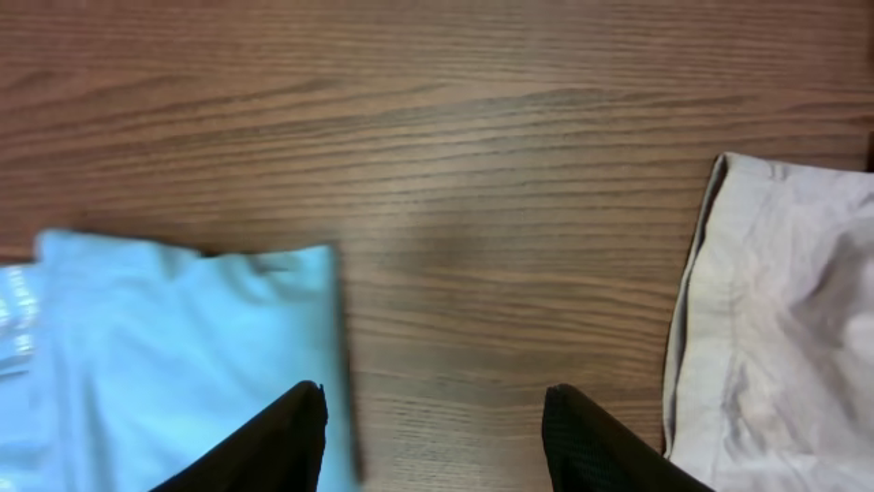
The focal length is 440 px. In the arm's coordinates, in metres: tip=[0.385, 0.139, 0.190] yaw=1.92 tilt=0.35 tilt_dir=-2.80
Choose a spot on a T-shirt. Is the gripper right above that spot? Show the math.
T-shirt: at (179, 357)
Going straight down, the gripper lands at: (433, 274)
Gap right in the image ≈ -0.160 m
Gap up in the image ≈ -0.050 m
Image right, in the arm's axes = (cos(yaw), sin(yaw)) = (cos(1.92), sin(1.92)) = (-0.342, 0.940)
Image up, in the arm's axes = (-sin(yaw), cos(yaw)) = (-0.940, -0.342)
Move = gap right × image right + gap up × image up = -0.160 × (-0.342, 0.940) + (-0.050) × (-0.940, -0.342) = (0.102, -0.133) m
Goal = tip + move = (0.385, 0.139) + (0.102, -0.133) = (0.487, 0.006) m
Distance to move = √(0.102² + (-0.133)²) = 0.168 m
Lined up (within 0.02 m)? 0.168 ≥ 0.02, so no
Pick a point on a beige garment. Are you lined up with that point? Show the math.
Beige garment: at (779, 315)
Going straight down, the gripper lands at: (433, 274)
Gap right in the image ≈ 0.218 m
Gap up in the image ≈ -0.023 m
Image right, in the arm's axes = (cos(yaw), sin(yaw)) = (cos(1.92), sin(1.92)) = (-0.342, 0.940)
Image up, in the arm's axes = (-sin(yaw), cos(yaw)) = (-0.940, -0.342)
Move = gap right × image right + gap up × image up = 0.218 × (-0.342, 0.940) + (-0.023) × (-0.940, -0.342) = (-0.053, 0.213) m
Goal = tip + move = (0.385, 0.139) + (-0.053, 0.213) = (0.332, 0.352) m
Distance to move = √((-0.053)² + 0.213²) = 0.219 m
Lined up (within 0.02 m)? 0.219 ≥ 0.02, so no
